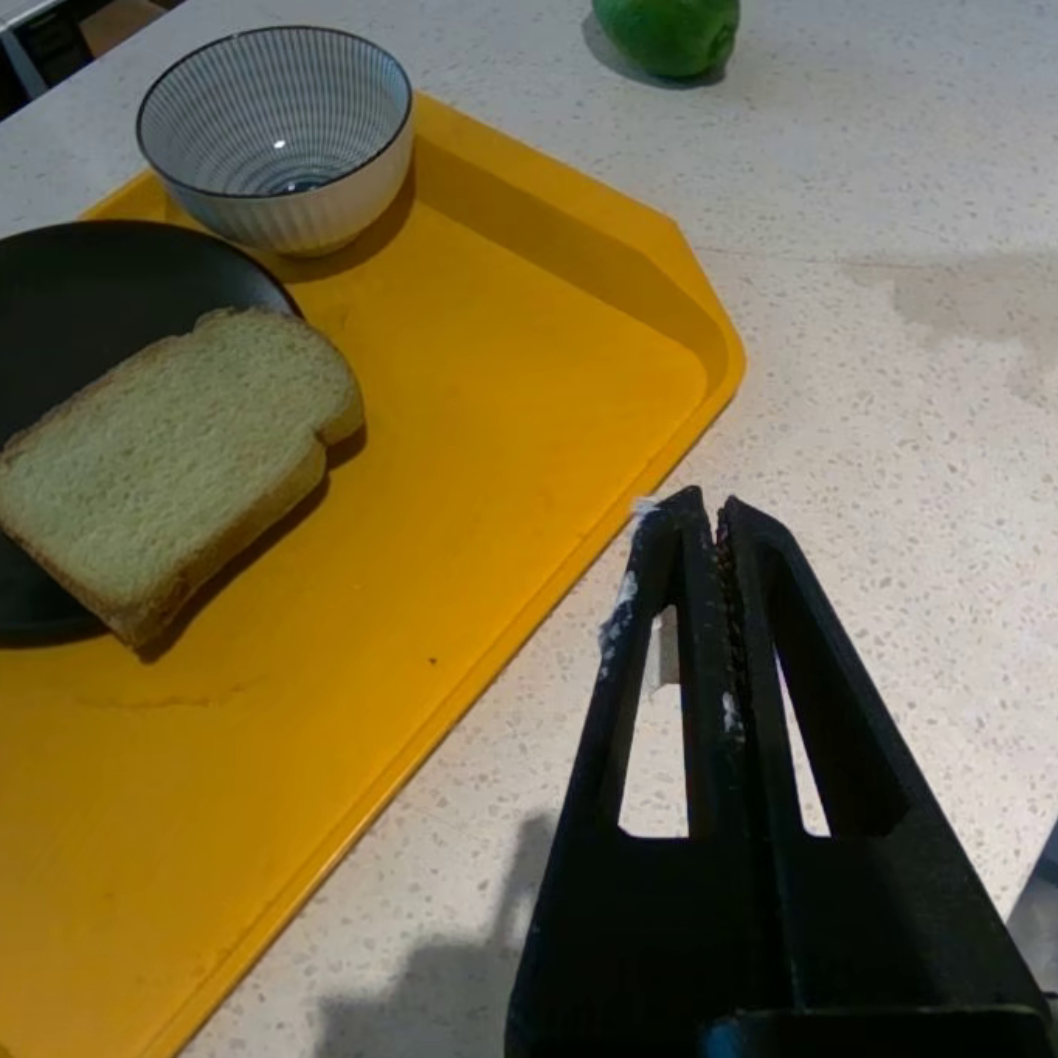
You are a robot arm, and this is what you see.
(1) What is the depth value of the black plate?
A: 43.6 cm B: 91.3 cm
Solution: A
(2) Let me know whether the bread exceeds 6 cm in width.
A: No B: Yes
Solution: B
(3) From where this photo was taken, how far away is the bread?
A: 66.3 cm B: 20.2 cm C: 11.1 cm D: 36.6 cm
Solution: D
